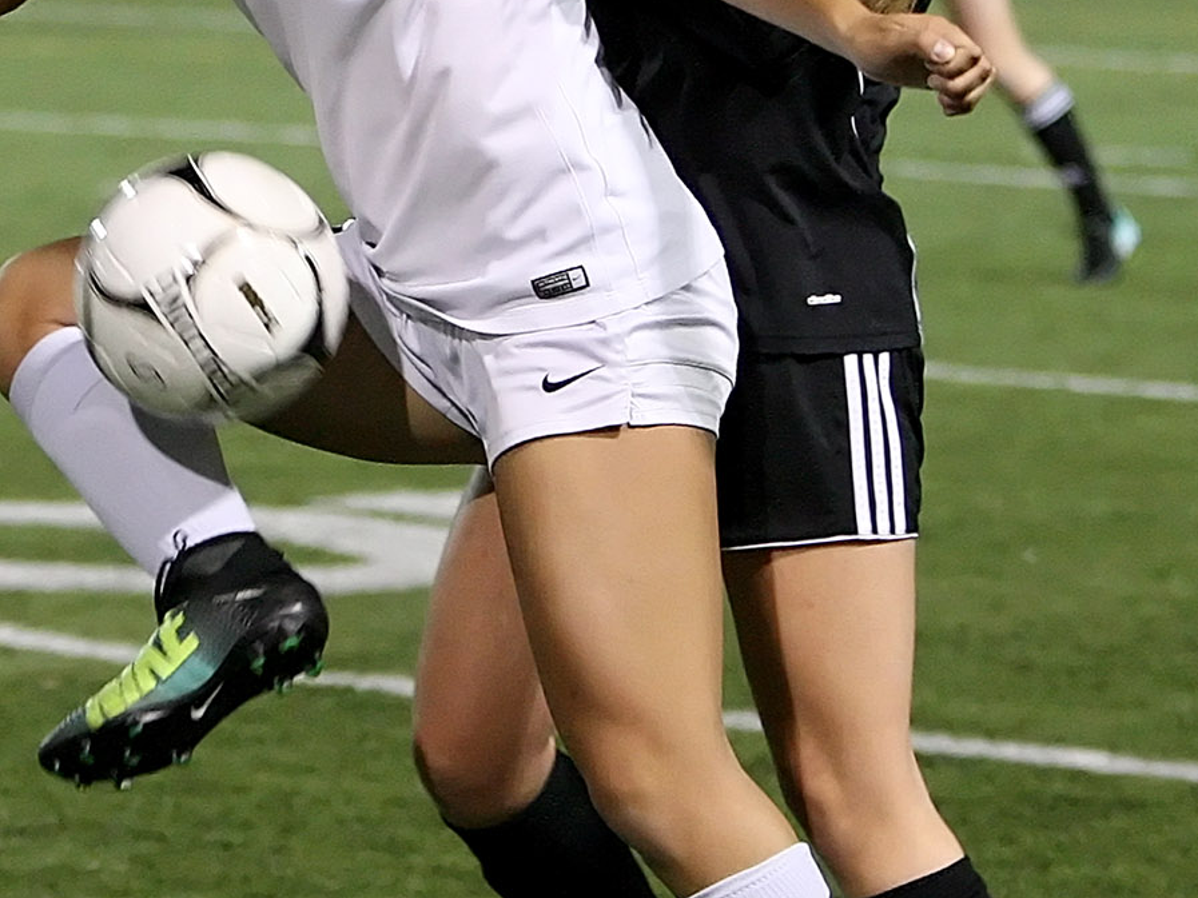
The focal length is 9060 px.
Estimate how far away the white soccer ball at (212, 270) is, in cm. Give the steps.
Endpoints: (76, 289), (349, 289)
Real size ≈ 26.7 cm
Size in pixels = 349 - 76 = 273 px
Distance from the camera = focal length × real size / size in pixels = 9060 × 26.7 / 273 = 886.1 cm
